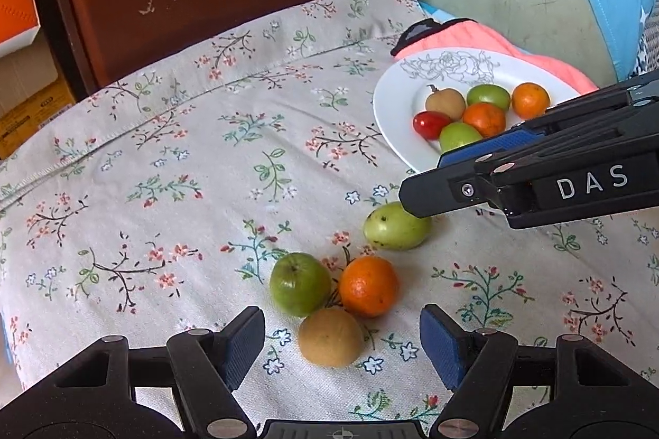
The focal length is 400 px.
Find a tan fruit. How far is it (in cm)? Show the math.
Location: (330, 337)
Edges: (297, 337), (364, 337)
Apparent size = 364 − 297 = 67 px
Actual size ≈ 3.0 cm
Distance = focal length × actual size / apparent size = 400 × 3.0 / 67 = 17.9 cm
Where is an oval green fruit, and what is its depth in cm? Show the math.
Location: (396, 227)
Edges: (369, 215), (422, 242)
Apparent size = √((422 − 369)² + (242 − 215)²) = 59 px
Actual size ≈ 3.2 cm
Distance = focal length × actual size / apparent size = 400 × 3.2 / 59 = 21.7 cm
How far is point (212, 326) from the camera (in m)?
0.186
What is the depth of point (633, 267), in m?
0.211
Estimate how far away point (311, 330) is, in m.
0.169
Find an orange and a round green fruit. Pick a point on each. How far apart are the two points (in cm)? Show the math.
Orange: at (369, 286), depth ≈ 18.0 cm
Round green fruit: at (300, 285), depth ≈ 17.4 cm
Gap in the image plane ≈ 3.1 cm
Depth gap = 18.0 − 17.4 = 0.6 cm
Total distance = √(gap in the image plane² + depth gap²) = √(3.1² + 0.6²) = 3.2 cm
